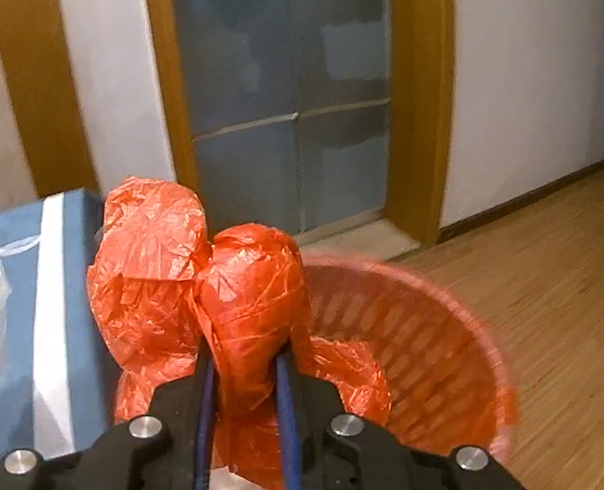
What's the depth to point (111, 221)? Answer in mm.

Maybe 138 millimetres.

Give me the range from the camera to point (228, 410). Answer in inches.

4.4 inches, roughly.

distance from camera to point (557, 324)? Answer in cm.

129.6 centimetres, roughly.

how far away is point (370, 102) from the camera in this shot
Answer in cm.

It's about 160.9 centimetres away.

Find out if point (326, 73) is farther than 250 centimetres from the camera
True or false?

false

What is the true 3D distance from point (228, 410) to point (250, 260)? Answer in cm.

It's about 4.4 centimetres.

